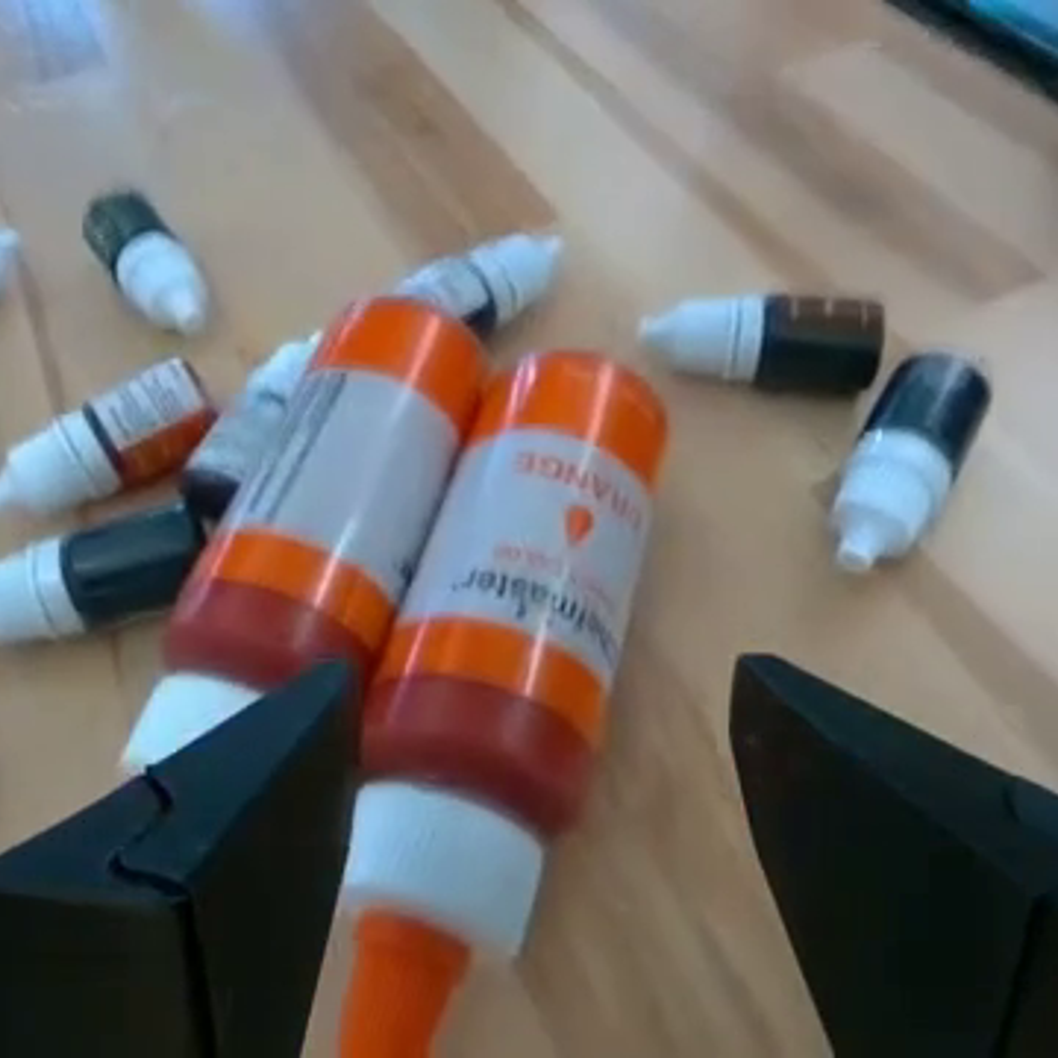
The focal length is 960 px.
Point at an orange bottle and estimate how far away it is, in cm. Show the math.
Position in the image: (480, 721)
Edges: (377, 676), (599, 746)
Span in the image = sqrt((599 - 377)^2 + (746 - 676)^2) = 233 px
True span ≈ 3.2 cm
Distance = focal length * true span / span in the image = 960 * 3.2 / 233 = 13.2 cm
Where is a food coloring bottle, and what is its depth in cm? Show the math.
Position in the image: (304, 568)
Edges: (228, 516), (400, 592)
Span in the image = sqrt((400 - 228)^2 + (592 - 516)^2) = 188 px
True span ≈ 2.9 cm
Distance = focal length * true span / span in the image = 960 * 2.9 / 188 = 14.8 cm
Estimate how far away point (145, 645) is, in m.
0.175
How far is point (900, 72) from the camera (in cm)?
27.8
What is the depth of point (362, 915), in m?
0.119
